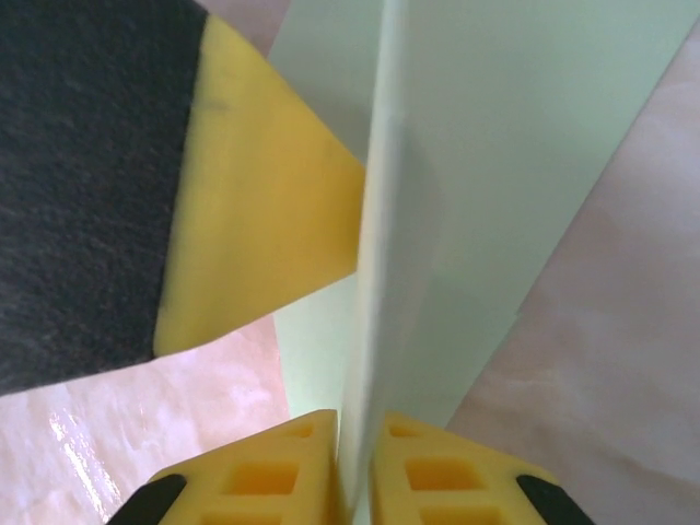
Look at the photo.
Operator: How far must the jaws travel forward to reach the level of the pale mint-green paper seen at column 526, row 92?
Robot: Around 2.8 cm forward.
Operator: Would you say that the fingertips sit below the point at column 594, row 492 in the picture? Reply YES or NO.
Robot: NO.
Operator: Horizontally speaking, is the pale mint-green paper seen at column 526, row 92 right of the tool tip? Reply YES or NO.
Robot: YES
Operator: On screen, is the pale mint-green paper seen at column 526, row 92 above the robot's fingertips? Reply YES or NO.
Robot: YES.
